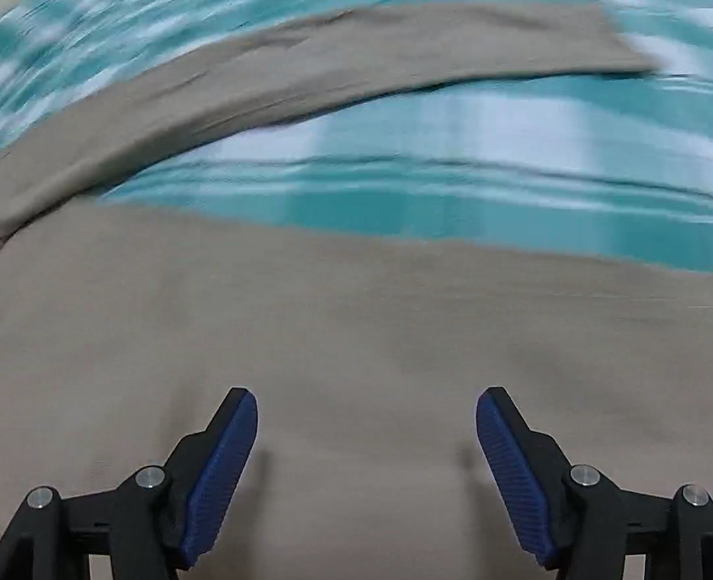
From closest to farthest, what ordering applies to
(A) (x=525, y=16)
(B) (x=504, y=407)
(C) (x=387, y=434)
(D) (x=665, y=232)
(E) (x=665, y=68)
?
(B) (x=504, y=407) < (C) (x=387, y=434) < (D) (x=665, y=232) < (E) (x=665, y=68) < (A) (x=525, y=16)

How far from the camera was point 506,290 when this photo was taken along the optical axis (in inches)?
5.63

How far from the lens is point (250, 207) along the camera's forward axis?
0.212 meters

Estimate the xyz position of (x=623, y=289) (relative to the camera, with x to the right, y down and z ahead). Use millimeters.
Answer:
(103, 0, 134)

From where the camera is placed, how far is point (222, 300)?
0.558 ft

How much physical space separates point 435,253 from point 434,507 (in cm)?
9.2

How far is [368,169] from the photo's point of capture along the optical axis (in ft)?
0.689

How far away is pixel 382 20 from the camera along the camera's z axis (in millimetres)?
306

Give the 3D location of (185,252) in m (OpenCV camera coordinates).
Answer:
(-0.085, -0.018, 0.190)

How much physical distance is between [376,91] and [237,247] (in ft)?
0.466

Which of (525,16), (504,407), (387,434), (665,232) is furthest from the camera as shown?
(525,16)

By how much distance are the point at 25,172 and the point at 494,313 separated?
45.5 cm

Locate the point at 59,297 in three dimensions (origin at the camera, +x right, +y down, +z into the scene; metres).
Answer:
(-0.175, 0.005, 0.196)

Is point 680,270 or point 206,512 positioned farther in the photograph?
point 680,270

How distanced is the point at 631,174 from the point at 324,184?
166mm

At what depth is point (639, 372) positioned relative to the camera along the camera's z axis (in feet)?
0.376

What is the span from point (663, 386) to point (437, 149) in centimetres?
16.0

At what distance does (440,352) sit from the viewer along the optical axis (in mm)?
137

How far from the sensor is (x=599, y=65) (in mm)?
229

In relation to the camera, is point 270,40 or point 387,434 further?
point 270,40

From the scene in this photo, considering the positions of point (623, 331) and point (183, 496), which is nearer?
point (183, 496)

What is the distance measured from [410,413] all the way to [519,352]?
0.139 ft

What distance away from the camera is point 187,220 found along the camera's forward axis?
0.656ft
